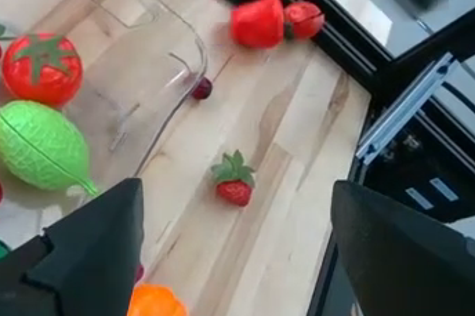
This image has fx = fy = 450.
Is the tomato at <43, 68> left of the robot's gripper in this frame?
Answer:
yes
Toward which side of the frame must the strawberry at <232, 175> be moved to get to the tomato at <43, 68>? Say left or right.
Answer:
left
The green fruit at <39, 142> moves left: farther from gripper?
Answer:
yes
